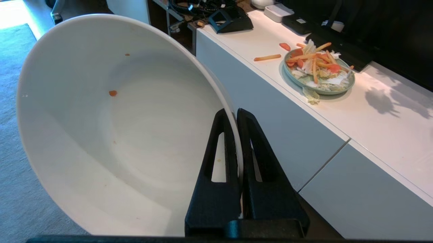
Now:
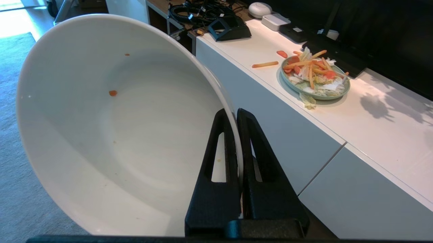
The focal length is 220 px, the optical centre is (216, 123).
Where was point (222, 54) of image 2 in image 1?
[223, 47]
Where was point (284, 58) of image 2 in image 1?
[287, 51]
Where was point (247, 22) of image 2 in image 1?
[249, 13]
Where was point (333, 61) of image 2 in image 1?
[338, 54]
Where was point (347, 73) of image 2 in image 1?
[352, 66]
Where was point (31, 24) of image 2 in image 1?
[28, 15]
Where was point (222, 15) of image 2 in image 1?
[223, 5]
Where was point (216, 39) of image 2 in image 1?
[217, 32]
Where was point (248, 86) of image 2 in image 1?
[249, 80]
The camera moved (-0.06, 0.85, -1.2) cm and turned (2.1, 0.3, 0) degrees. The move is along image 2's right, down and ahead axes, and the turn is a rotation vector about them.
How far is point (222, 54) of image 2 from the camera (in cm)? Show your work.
Same point in image 1: (223, 47)
Lens distortion: small
Corrected for the turn = (223, 47) rotated by (-2.1, -0.3, 0) degrees = (222, 56)
Disparity in y = 56 − 54 = 2 px, too small to triangulate
Depth by eye ≈ 69.4 cm
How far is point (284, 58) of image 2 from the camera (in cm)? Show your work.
Same point in image 1: (287, 51)
Lens distortion: small
Corrected for the turn = (287, 51) rotated by (-2.1, -0.3, 0) degrees = (285, 60)
Disparity in y = 60 − 58 = 2 px, too small to triangulate
Depth by eye ≈ 71.0 cm
